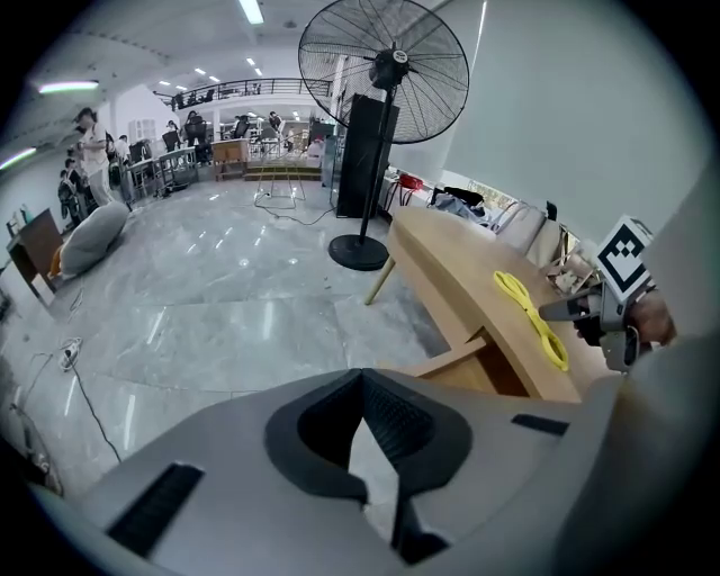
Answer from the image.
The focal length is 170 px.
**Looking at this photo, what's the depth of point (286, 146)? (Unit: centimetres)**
Around 321 cm.

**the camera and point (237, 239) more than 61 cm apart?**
yes

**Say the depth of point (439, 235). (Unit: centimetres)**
Somewhere near 41 cm.

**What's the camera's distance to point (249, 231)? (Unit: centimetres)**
About 118 cm.

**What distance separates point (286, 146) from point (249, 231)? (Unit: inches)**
Just about 145 in.

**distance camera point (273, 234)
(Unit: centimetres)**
The camera is 118 cm from point (273, 234).

